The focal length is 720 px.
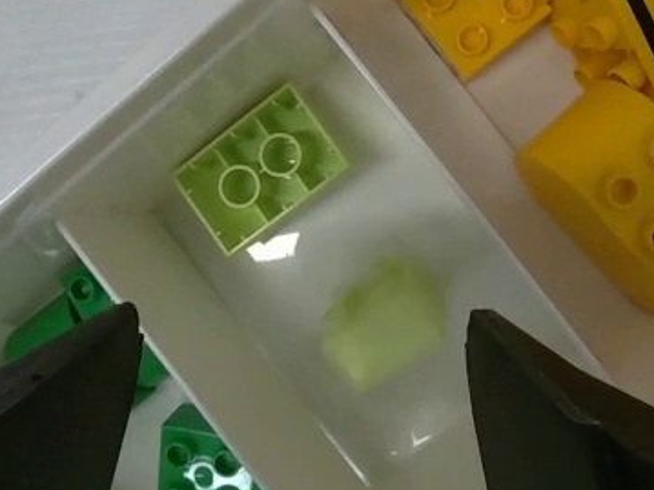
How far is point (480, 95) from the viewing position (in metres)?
0.225

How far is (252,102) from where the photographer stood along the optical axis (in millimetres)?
214

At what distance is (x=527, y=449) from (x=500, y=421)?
0.055ft

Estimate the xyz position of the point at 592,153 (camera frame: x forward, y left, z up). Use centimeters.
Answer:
(18.7, -7.0, 2.4)

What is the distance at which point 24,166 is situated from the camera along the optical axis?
158 mm

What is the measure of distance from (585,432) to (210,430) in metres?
0.167

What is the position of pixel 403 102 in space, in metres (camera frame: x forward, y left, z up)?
(0.220, -0.024, 0.044)

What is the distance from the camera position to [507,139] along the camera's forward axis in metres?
0.225

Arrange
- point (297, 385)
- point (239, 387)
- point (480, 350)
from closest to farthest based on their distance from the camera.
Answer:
point (480, 350), point (239, 387), point (297, 385)

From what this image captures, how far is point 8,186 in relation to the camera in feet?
0.522

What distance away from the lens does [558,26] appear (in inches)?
7.96

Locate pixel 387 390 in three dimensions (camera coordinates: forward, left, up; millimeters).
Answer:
(241, -20, -49)

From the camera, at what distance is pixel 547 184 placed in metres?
0.201

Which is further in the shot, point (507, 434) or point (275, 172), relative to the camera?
point (275, 172)

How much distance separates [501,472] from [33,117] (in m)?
0.207

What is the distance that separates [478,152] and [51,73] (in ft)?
0.495

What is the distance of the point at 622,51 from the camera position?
196 millimetres

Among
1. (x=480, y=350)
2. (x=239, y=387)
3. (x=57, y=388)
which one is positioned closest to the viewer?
(x=57, y=388)

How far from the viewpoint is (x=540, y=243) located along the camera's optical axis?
217mm

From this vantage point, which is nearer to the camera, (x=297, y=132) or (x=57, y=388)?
(x=57, y=388)

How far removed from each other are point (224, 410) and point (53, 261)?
0.071 m

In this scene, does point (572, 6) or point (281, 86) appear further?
point (281, 86)

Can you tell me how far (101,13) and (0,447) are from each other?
193 mm
